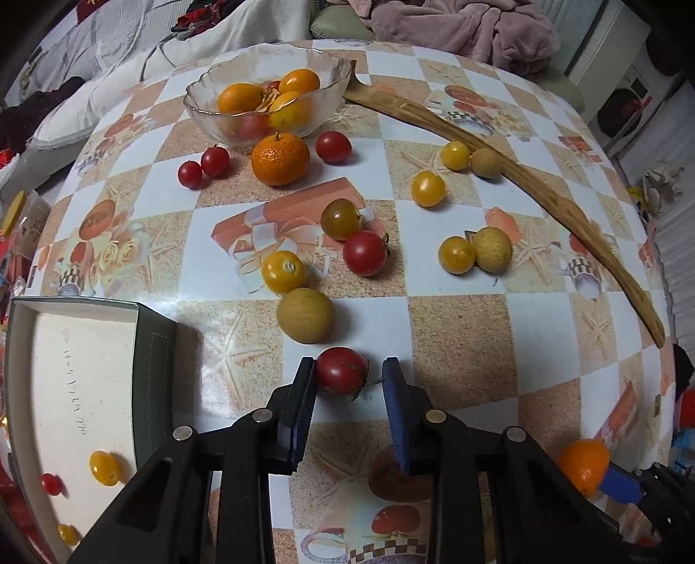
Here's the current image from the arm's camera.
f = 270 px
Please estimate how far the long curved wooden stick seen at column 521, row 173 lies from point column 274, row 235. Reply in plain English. Somewhere around 20 centimeters.
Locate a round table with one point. column 456, row 329
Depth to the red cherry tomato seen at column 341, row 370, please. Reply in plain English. The red cherry tomato seen at column 341, row 370 sits about 11 centimeters away.
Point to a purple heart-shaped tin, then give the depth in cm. I can't find the purple heart-shaped tin in this picture.
